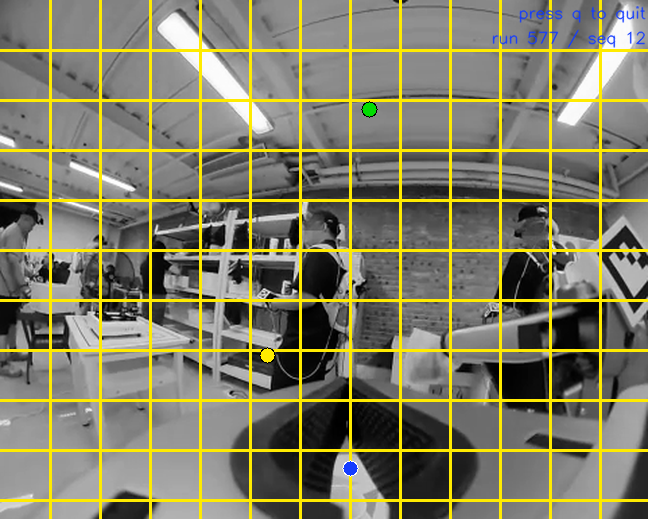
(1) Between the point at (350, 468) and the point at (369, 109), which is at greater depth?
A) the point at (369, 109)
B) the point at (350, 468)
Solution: A)
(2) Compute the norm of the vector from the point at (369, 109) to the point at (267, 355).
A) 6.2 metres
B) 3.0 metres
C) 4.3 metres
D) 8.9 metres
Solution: B)
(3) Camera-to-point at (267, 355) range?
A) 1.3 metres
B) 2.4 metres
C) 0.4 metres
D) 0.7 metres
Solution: B)
